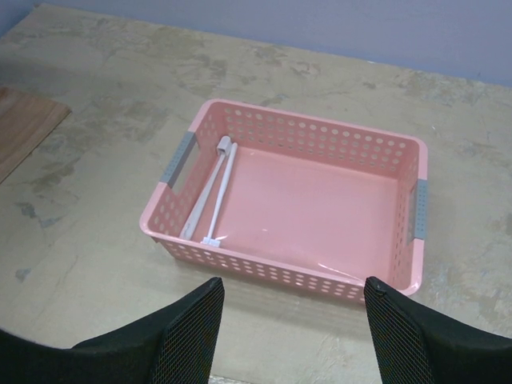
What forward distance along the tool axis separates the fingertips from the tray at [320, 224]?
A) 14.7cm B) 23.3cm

B

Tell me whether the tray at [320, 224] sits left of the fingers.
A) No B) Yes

A

